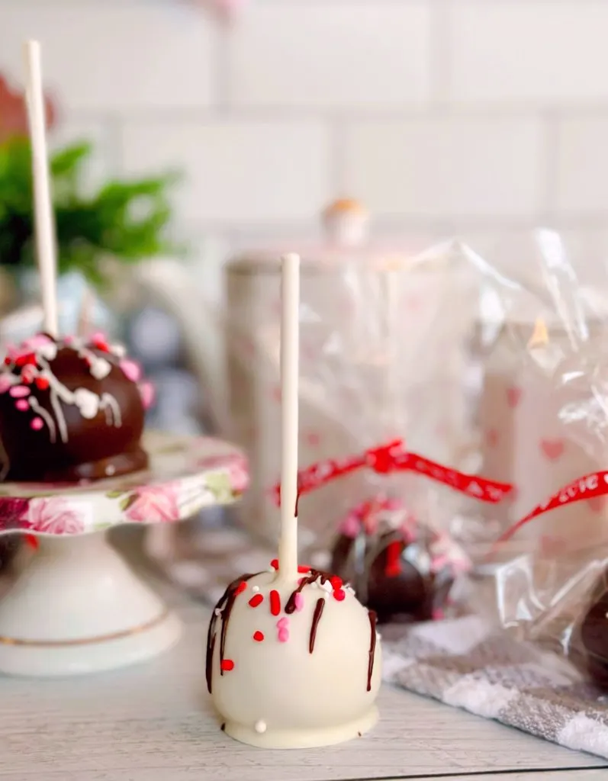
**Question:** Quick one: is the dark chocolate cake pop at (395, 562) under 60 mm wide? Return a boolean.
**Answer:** True

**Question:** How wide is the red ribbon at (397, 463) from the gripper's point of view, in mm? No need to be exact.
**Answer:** 10 mm.

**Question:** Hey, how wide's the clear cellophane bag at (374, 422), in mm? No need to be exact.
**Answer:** 87 mm.

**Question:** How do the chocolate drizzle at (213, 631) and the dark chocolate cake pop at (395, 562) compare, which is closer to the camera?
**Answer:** The chocolate drizzle.

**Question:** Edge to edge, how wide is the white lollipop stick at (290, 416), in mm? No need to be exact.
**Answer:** 4 mm.

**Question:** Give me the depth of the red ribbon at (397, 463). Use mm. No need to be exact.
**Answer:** 481 mm.

